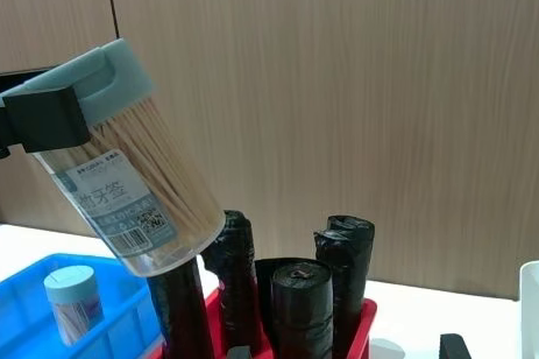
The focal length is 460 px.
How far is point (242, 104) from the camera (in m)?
0.620
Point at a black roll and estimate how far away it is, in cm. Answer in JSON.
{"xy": [299, 284], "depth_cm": 32.6}
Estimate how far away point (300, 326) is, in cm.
33.4
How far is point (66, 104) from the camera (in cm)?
13.5
